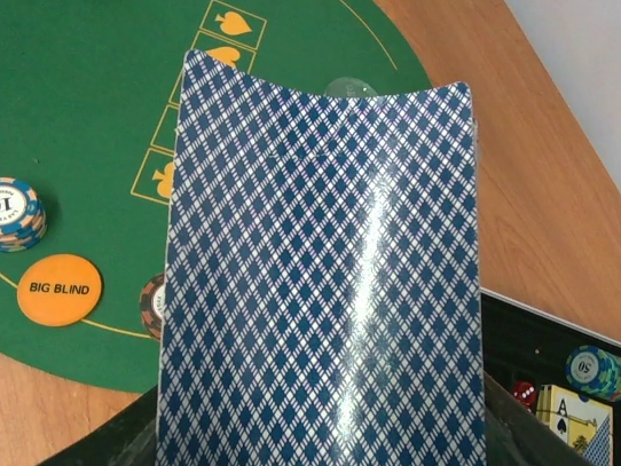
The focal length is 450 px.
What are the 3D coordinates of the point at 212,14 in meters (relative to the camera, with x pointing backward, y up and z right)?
(-0.430, 0.210, -0.094)

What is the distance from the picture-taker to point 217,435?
68mm

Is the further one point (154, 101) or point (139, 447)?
point (154, 101)

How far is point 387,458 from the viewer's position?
71 mm

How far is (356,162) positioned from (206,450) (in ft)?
0.18

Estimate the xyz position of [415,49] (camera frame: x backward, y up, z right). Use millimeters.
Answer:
(-501, 209, 120)

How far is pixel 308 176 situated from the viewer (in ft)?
0.27

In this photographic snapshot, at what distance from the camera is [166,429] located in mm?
66

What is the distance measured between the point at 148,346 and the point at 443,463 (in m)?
0.28

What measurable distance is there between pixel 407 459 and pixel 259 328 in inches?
1.23

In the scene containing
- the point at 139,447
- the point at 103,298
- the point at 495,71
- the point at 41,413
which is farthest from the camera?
the point at 495,71

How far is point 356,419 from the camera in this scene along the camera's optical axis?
72 millimetres

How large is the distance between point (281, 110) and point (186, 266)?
0.116 ft

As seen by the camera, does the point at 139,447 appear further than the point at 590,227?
No

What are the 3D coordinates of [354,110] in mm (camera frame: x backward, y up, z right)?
(-90, 25, 9)

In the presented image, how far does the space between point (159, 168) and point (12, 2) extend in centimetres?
18.8

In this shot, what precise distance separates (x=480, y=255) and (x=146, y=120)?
32.2 centimetres

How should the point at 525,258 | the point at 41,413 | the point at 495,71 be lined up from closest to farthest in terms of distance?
the point at 41,413 < the point at 525,258 < the point at 495,71

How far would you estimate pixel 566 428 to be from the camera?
0.34m

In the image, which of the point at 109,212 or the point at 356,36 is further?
the point at 356,36

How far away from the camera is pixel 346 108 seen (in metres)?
0.09

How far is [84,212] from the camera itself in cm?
32.9

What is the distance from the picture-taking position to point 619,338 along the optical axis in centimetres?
43.4
